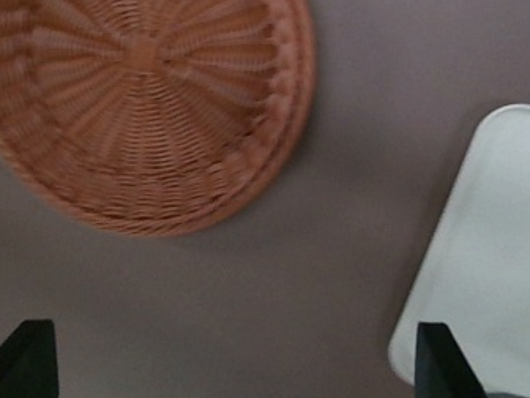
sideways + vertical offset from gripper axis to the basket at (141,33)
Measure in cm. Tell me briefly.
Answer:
Shift 10.8 cm left and 7.6 cm up.
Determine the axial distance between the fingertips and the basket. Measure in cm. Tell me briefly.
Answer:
I'd say 36.8 cm.
